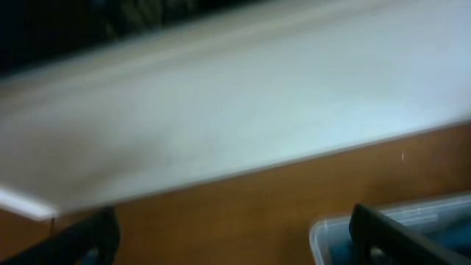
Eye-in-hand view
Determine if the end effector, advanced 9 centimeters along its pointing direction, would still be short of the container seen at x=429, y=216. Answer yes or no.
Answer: Yes.
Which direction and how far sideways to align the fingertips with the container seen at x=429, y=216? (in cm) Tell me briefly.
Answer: 31.4 centimeters to the right, roughly.
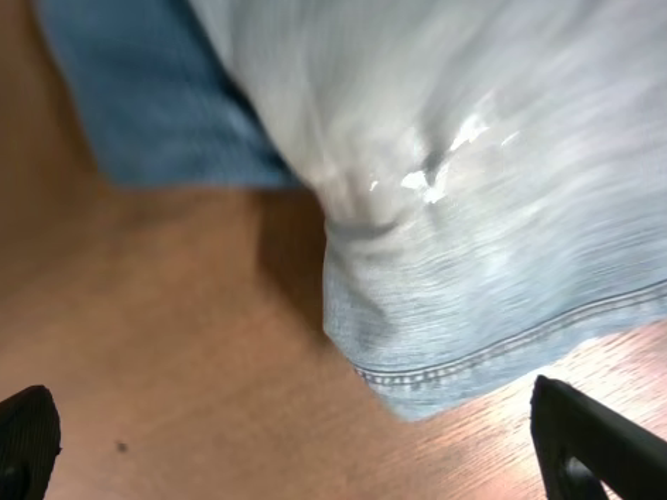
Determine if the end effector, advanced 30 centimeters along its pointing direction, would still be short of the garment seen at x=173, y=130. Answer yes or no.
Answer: No.
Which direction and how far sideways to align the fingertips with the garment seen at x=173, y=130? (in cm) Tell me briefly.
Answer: 4.6 centimeters to the left, roughly.
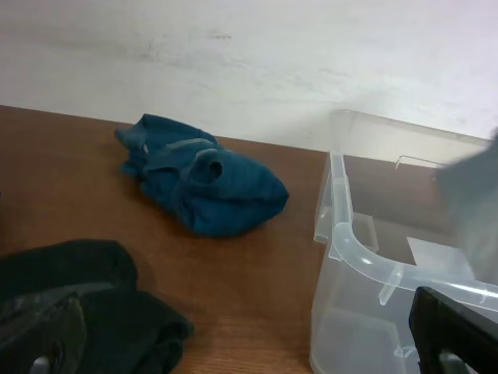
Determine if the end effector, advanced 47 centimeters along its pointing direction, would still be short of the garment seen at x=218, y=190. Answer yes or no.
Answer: No.
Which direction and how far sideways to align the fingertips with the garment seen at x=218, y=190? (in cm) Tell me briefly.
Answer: 3.4 centimeters to the left, roughly.
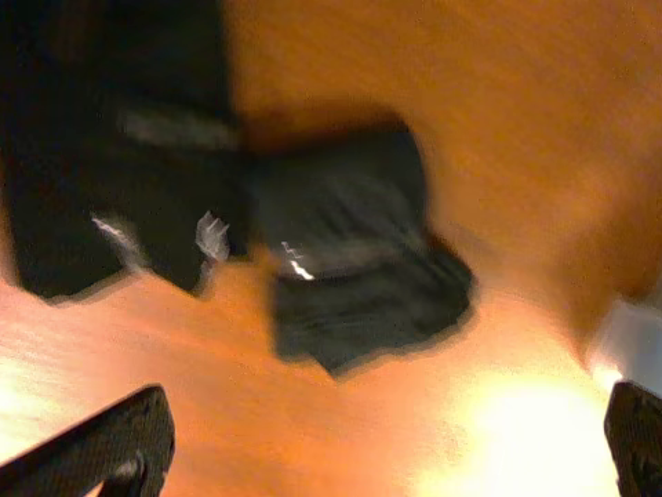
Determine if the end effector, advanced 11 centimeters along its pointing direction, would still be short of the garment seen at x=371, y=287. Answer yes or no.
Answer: Yes.
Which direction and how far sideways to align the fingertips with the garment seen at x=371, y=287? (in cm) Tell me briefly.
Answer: 1.4 centimeters to the left, roughly.
